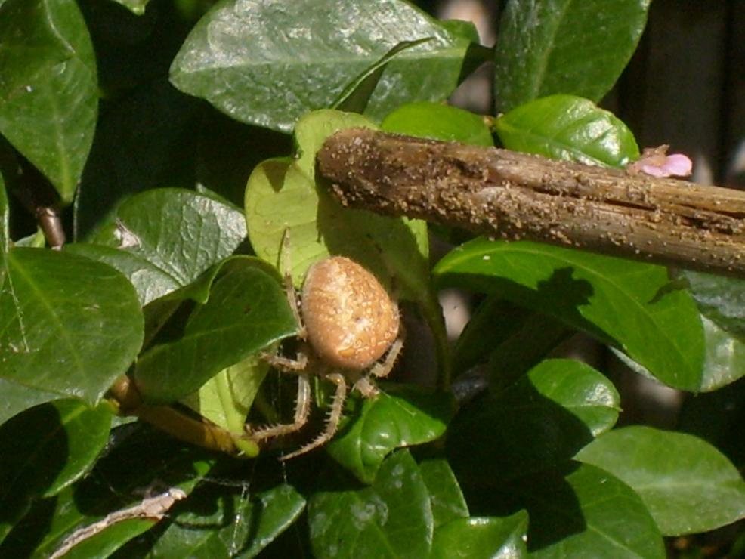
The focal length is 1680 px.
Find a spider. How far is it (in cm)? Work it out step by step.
Location: (337, 342)
Endpoints: (293, 457), (364, 268)
Apparent span = √((364 − 293)² + (457 − 268)²) = 202 px
Physical span ≈ 2.6 cm
Depth = focal length × physical span / apparent span = 1680 × 2.6 / 202 = 21.6 cm
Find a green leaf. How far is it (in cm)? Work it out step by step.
Location: (592, 300)
Endpoints: (456, 248), (703, 347)
Apparent span = √((703 − 456)² + (347 − 248)²) = 266 px
Physical span ≈ 3.4 cm
Depth = focal length × physical span / apparent span = 1680 × 3.4 / 266 = 21.5 cm
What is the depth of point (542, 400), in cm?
23.4
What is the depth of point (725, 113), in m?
0.306
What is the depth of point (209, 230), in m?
0.233
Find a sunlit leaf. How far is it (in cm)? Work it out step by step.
Location: (568, 131)
Endpoints: (497, 119), (638, 146)
Apparent span = √((638 − 497)² + (146 − 119)²) = 144 px
Physical span ≈ 2.0 cm
Depth = focal length × physical span / apparent span = 1680 × 2.0 / 144 = 23.3 cm
